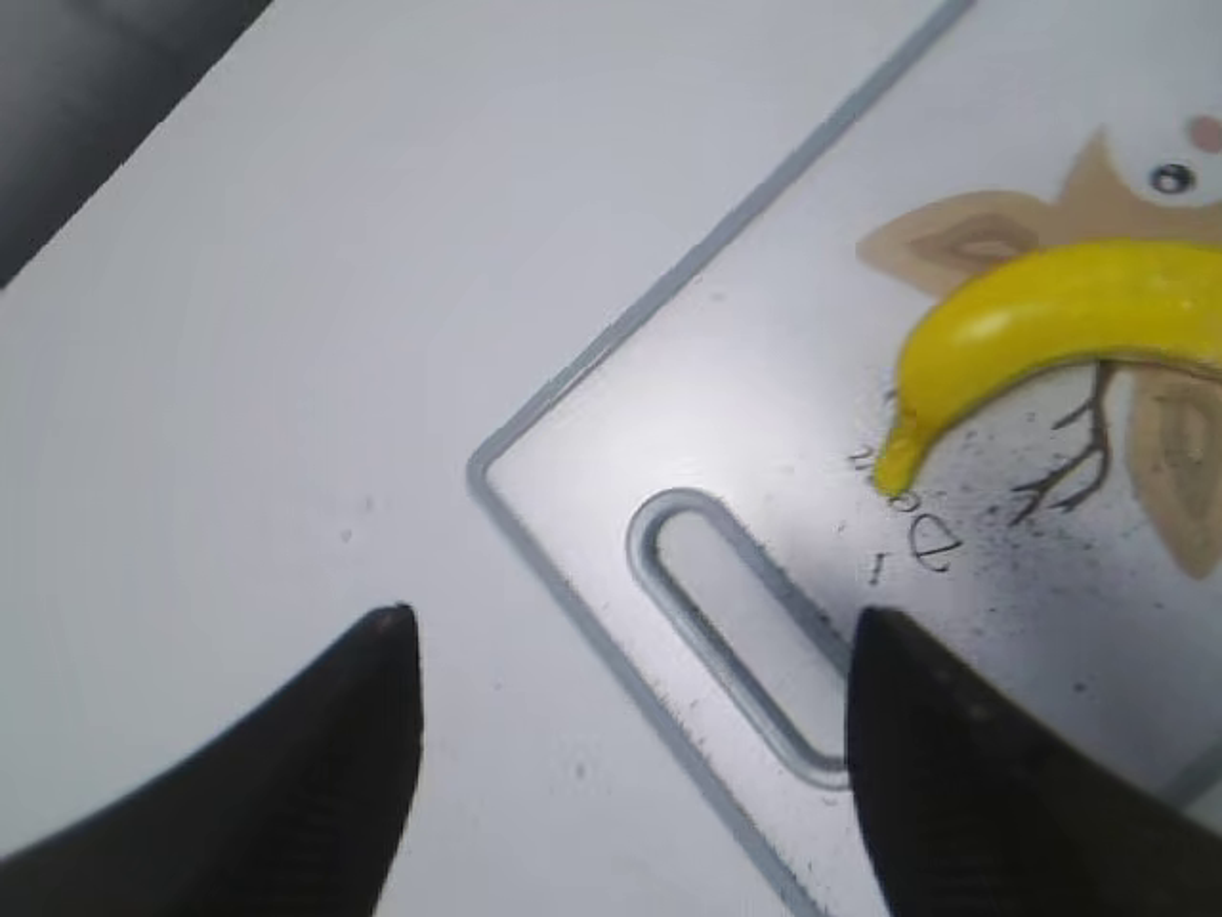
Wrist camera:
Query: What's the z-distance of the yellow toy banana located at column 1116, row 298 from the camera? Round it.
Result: Looking through the camera, the yellow toy banana located at column 1116, row 298 is about 10 inches away.
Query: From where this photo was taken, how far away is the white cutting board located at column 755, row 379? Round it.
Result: The white cutting board located at column 755, row 379 lies at roughly 13 inches from the camera.
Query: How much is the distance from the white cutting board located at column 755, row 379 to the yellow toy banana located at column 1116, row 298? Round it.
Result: The distance separating the white cutting board located at column 755, row 379 and the yellow toy banana located at column 1116, row 298 is roughly 4 inches.
